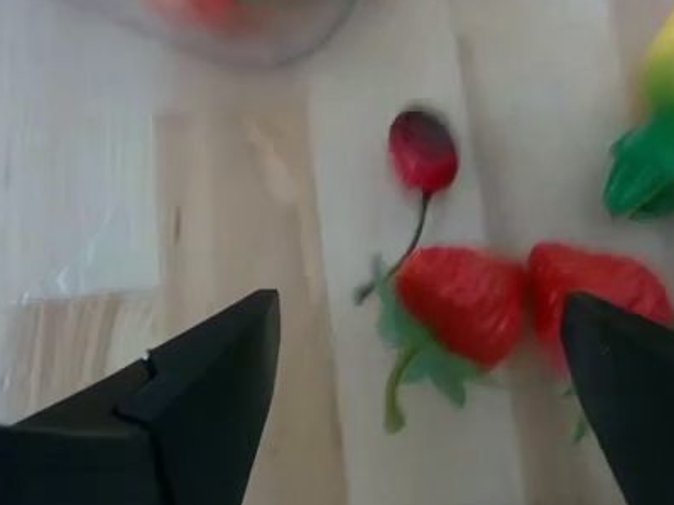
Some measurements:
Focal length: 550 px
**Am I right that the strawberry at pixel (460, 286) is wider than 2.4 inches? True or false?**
False

